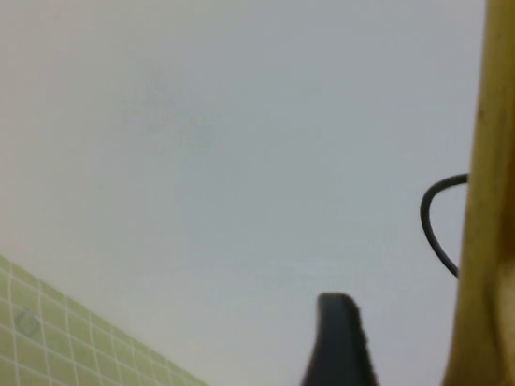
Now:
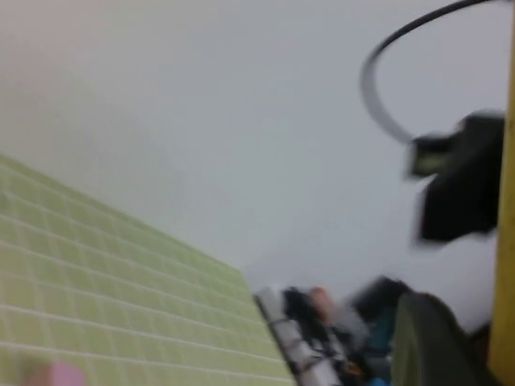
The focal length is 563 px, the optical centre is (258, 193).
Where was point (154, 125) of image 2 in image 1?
[186, 259]
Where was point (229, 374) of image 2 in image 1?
out of view
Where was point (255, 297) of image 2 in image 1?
out of view
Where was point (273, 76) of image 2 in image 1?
[302, 221]
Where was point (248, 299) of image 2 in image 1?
out of view
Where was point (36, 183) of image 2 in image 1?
[66, 309]
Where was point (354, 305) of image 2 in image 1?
out of view
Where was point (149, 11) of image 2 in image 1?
[195, 159]
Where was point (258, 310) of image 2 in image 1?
out of view
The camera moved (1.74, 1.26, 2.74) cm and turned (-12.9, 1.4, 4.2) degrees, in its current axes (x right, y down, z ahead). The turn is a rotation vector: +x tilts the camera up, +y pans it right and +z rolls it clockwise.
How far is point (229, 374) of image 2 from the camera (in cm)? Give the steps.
In image 1: out of view, so can't triangulate
Depth by eye ≈ 76.5 cm
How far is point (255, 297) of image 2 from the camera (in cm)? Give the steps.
In image 1: out of view, so can't triangulate
Depth by eye ≈ 106.9 cm
